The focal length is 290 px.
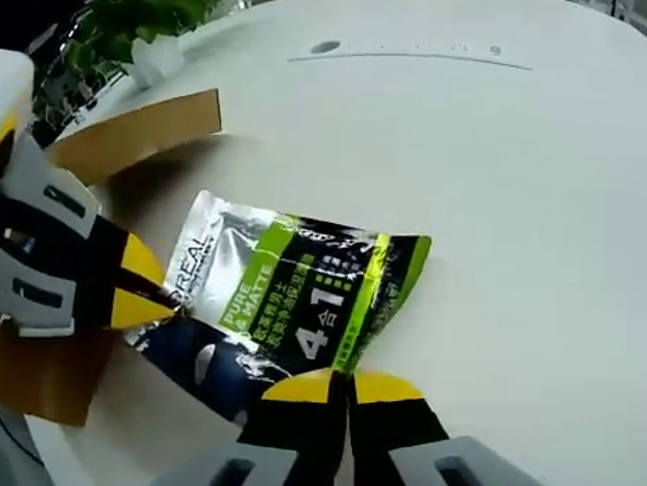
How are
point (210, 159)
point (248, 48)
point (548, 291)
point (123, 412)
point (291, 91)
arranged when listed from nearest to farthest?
point (548, 291), point (123, 412), point (210, 159), point (291, 91), point (248, 48)

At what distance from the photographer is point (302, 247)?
0.528 feet

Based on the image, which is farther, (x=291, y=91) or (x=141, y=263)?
(x=291, y=91)

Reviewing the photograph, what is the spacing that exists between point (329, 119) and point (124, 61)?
47.8cm

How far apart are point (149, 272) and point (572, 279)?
0.227 meters

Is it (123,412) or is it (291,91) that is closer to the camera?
(123,412)

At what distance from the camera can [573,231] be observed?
0.392ft

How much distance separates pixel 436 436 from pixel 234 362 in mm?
109

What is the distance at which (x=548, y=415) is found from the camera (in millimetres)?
83

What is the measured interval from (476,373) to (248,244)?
5.59 inches

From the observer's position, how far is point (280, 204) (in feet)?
0.621

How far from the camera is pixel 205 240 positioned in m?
0.185

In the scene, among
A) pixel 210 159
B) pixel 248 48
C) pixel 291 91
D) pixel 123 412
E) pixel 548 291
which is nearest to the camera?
pixel 548 291

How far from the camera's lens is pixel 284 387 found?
0.087 metres

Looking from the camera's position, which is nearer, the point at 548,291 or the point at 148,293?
the point at 548,291

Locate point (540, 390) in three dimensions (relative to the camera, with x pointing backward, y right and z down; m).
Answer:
(-0.090, 0.094, 0.066)

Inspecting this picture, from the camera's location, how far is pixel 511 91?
191 millimetres

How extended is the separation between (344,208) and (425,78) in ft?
0.527

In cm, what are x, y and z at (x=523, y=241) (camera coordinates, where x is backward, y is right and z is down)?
(-12.8, 10.5, -0.1)

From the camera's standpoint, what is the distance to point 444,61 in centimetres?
23.6

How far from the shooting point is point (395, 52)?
26.9 centimetres

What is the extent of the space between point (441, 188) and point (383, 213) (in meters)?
0.039

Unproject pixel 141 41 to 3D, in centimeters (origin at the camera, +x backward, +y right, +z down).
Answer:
(-40.0, -37.8, -40.3)
